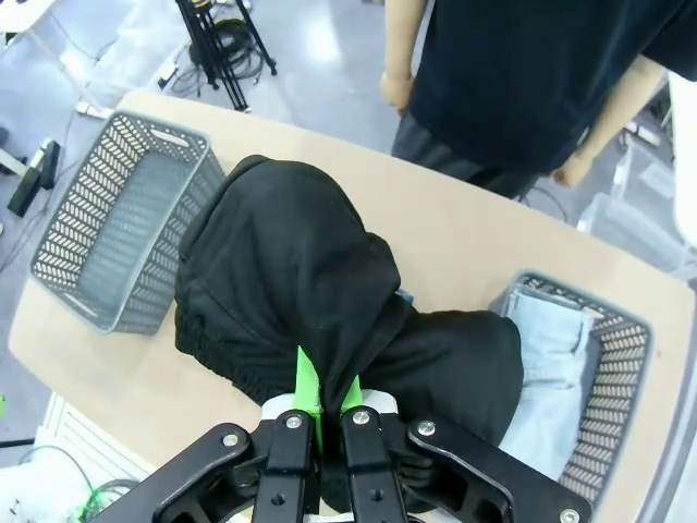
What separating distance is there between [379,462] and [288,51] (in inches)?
81.05

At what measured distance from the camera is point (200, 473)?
0.082 meters

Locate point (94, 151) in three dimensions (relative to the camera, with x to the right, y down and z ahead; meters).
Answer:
(-0.407, -0.191, 0.523)

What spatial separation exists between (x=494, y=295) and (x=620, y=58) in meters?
0.403

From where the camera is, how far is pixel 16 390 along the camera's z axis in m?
1.411

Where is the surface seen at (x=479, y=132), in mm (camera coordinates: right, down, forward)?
(237, -248, 652)

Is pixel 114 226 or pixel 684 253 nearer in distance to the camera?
pixel 114 226

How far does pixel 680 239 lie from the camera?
4.588 ft

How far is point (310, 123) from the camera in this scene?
1.648 meters

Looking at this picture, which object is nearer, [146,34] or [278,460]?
[278,460]

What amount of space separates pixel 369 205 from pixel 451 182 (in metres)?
0.134

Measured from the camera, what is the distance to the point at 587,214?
1395mm

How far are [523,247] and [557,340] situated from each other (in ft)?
0.663

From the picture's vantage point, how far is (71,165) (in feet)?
5.514

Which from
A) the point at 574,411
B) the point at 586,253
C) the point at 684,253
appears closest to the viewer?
the point at 574,411

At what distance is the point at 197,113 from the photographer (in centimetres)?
65.6

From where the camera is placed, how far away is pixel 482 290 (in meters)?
0.547

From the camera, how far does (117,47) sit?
1740mm

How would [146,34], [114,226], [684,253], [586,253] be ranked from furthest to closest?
[146,34] → [684,253] → [114,226] → [586,253]

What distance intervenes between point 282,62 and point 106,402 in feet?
5.703

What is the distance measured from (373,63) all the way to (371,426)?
1925 millimetres

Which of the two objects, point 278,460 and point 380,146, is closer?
point 278,460

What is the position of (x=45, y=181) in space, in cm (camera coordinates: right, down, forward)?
(-160.3, -47.4, 161.8)
